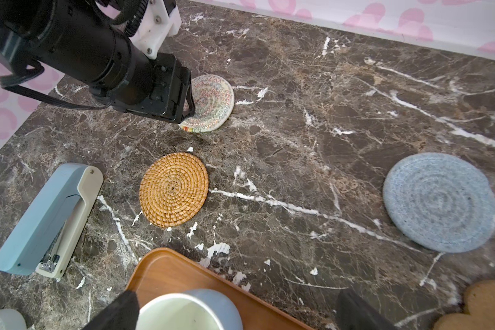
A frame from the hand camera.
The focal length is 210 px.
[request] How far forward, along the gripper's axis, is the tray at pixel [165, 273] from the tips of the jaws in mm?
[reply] 123 mm.
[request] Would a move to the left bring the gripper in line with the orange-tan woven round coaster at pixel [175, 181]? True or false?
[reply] True.
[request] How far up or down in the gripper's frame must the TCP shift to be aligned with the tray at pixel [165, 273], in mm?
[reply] 124 mm down.
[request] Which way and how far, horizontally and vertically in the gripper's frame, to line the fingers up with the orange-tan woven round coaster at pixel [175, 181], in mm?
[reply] 84 mm left, 45 mm down.
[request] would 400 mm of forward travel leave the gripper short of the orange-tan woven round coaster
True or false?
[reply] False.
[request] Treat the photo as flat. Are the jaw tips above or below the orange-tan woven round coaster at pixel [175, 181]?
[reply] Below.
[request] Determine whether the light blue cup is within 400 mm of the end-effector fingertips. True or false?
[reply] True.
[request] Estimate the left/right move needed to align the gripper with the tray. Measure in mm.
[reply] 86 mm left.
